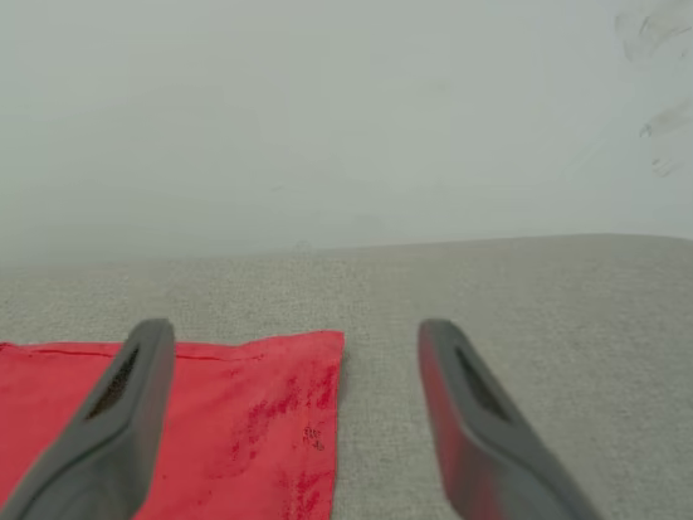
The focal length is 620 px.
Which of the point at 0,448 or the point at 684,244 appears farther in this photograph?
the point at 684,244

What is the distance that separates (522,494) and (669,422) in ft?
0.853

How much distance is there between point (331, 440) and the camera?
0.902 feet

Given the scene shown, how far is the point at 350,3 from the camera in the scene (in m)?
0.538

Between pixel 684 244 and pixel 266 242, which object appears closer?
pixel 684 244

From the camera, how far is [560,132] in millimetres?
604

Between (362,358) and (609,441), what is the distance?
4.88 inches

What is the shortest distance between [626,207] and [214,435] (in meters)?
0.517

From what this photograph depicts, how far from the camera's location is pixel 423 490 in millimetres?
256

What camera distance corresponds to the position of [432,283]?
40.6cm

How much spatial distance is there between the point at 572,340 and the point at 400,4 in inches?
13.18

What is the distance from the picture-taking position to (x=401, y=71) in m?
0.569

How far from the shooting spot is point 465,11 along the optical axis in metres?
0.549

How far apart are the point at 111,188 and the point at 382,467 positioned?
0.452 meters

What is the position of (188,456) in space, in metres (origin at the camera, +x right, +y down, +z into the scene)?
(-0.072, 0.089, 0.268)

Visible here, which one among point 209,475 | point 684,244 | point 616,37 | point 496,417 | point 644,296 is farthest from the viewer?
point 616,37

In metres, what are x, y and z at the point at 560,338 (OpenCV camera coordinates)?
(0.118, 0.043, 0.350)

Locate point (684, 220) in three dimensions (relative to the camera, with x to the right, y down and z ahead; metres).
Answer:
(0.340, -0.039, 0.654)

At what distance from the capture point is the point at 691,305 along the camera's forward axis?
38.9 cm

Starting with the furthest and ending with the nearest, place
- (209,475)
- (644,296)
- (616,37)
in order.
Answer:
(616,37) → (644,296) → (209,475)

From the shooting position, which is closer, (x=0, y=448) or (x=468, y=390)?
(x=468, y=390)

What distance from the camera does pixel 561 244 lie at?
461mm

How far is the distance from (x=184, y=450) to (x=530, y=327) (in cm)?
20.4
